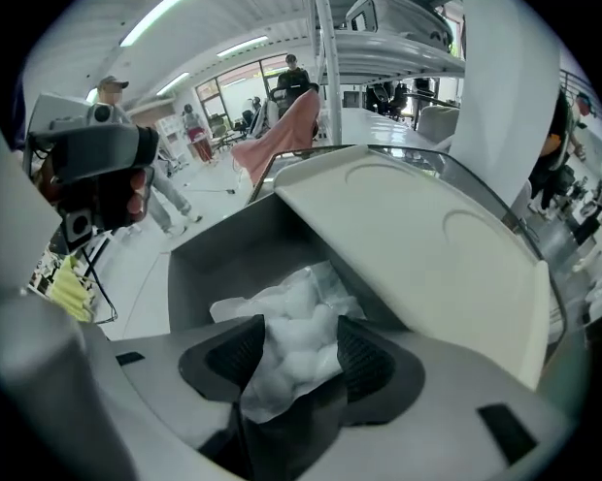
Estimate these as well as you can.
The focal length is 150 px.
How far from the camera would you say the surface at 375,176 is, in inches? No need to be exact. 5 in
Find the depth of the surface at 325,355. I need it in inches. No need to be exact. 3 in
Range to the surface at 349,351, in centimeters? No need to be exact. 7 cm
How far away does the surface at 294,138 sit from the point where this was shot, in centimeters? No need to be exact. 87 cm
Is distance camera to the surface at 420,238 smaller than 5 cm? no
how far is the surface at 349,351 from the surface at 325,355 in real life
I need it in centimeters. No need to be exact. 2 cm
